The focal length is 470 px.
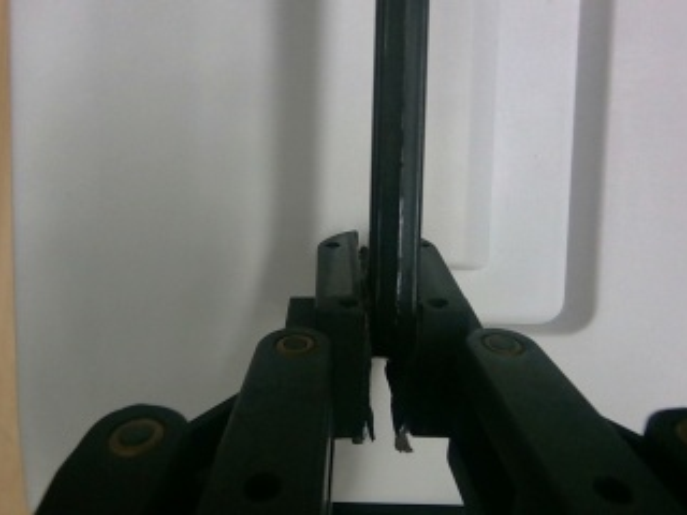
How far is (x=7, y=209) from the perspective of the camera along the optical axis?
1.029 feet

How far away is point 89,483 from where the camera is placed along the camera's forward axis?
0.164 feet

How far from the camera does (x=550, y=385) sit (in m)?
0.066

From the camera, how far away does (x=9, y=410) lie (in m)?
0.342

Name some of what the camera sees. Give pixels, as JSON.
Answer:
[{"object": "handle bar", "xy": [400, 162]}]

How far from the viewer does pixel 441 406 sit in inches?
3.23

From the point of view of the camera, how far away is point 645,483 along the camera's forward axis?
5.0 cm

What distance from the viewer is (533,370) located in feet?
0.226
